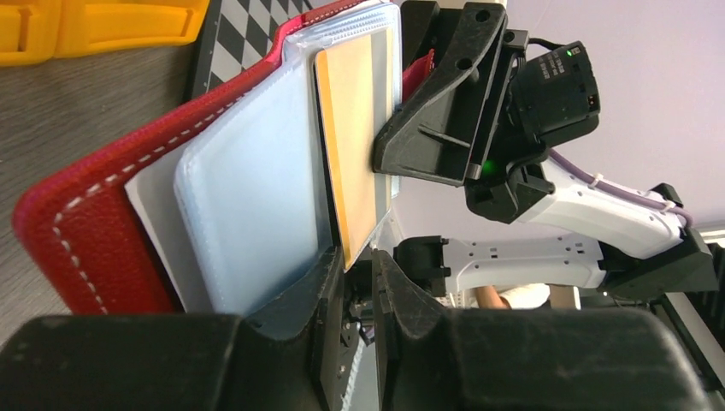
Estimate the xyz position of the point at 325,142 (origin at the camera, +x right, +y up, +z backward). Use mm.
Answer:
(-12, 21, -124)

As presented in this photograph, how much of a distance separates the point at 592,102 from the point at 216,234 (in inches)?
10.91

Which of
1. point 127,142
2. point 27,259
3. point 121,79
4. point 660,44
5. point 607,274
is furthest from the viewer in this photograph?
point 660,44

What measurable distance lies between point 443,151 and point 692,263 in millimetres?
357

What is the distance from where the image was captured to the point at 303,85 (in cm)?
10.7

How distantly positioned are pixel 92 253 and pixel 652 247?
19.18 inches

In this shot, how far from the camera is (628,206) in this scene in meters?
0.370

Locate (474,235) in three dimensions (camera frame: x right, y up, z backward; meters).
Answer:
(0.259, -0.066, -0.851)

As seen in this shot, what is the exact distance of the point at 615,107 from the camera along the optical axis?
652mm

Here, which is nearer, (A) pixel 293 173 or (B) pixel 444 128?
(A) pixel 293 173

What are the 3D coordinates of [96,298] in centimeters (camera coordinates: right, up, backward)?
(-5.4, -1.9, -7.4)

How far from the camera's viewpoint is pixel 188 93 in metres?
0.304

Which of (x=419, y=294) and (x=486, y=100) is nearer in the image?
(x=419, y=294)

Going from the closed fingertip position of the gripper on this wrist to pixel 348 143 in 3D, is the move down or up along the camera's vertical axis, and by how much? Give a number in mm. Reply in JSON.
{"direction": "up", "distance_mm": 41}

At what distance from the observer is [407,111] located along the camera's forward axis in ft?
0.549

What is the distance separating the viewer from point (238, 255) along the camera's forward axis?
0.094m

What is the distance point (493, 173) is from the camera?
317 millimetres

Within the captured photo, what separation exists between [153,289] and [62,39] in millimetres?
185

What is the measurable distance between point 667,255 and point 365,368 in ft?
1.363

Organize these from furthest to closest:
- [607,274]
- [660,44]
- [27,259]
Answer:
[660,44]
[607,274]
[27,259]

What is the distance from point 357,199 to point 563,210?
0.940ft

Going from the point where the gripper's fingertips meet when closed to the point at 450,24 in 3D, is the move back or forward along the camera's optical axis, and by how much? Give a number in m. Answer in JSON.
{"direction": "forward", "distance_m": 0.065}

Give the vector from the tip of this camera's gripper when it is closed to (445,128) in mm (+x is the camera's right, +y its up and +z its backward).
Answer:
(50, 62, -60)

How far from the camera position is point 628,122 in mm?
660

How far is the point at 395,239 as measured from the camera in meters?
0.843

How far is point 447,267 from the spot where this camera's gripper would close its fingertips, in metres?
0.370
